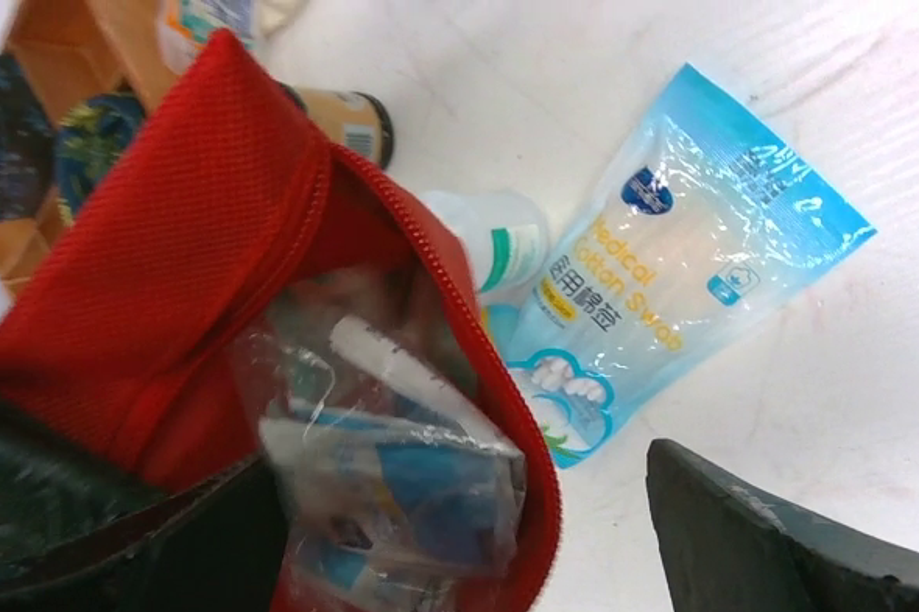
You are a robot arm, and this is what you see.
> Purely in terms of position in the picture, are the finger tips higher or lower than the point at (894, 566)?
Higher
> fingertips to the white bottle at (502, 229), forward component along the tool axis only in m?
Approx. 0.124 m
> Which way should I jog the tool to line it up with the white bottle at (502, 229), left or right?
Right
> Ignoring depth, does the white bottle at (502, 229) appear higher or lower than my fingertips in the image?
Higher
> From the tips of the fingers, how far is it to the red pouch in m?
Approx. 0.080 m
